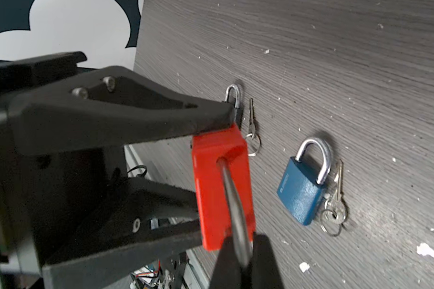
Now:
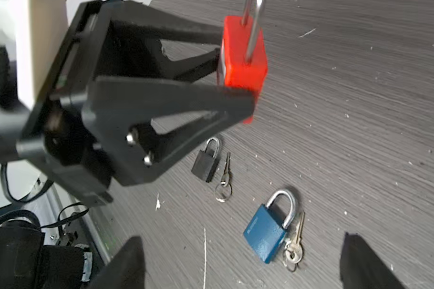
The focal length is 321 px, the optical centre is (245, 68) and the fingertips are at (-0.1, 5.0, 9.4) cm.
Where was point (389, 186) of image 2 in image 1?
out of view
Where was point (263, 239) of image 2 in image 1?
[297, 199]
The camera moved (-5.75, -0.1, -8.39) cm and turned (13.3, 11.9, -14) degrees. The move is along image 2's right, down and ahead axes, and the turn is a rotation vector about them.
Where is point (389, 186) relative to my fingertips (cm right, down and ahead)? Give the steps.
Same point in image 1: out of view, so can't triangulate
Depth by eye ≈ 27.1 cm
Right of the camera ≈ 12.2 cm
Down from the camera ≈ 9.4 cm
From the fingertips = (right, down, depth) - fingertips = (12.2, 9.4, 27.1) - (-0.1, 5.0, 9.4) = (12.3, 4.4, 17.7) cm
Is that point where the fingertips would close? no
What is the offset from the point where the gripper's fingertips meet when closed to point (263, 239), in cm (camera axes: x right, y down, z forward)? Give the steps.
Same point in image 1: (297, 199)
Lens distortion: small
Without the rotation = (297, 199) rotated by (-13.3, -11.9, 14) degrees = (185, 298)
Parallax in x = 185 - 263 = -78 px
Pixels from centre = 185 - 245 = -60 px
Depth = (focal length × move right - pixels from centre × move ahead) / parallax = (321 × (-5.75) - (-60) × (-8.39)) / (-78) = (-1845.75 - 503.4) / (-78) = -2349.15 / (-78) = 30.1 cm
Right of the camera ≈ 1.8 cm
Down from the camera ≈ 15.1 cm
From the fingertips = (right, down, depth) - fingertips = (1.8, 15.1, 30.1) - (-0.1, 5.0, 9.4) = (1.9, 10.1, 20.7) cm
Is that point where the fingertips would close? no
